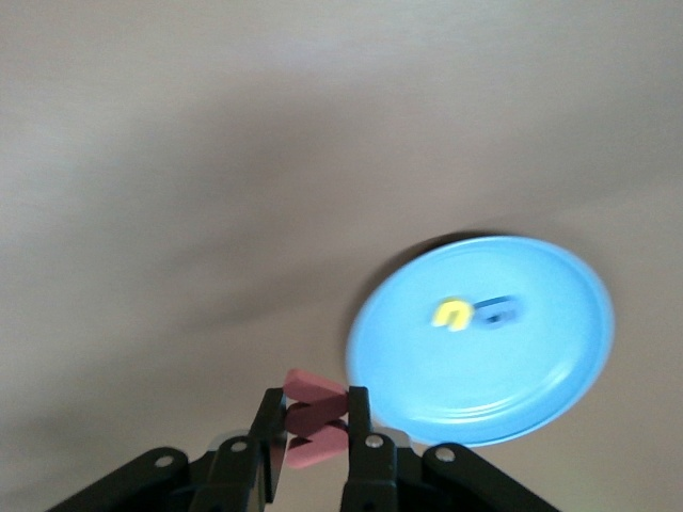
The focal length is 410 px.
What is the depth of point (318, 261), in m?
0.307
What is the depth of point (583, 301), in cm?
30.9
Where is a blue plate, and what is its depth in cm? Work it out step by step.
Position in the image: (482, 338)
Opposite edges: (348, 370), (612, 312)
Size in the image = sqrt((612 - 348)^2 + (370 - 312)^2) = 270 px
Actual size ≈ 20.0 cm
Distance = focal length * actual size / size in the image = 410 * 20.0 / 270 = 30.4 cm
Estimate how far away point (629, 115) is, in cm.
26.3
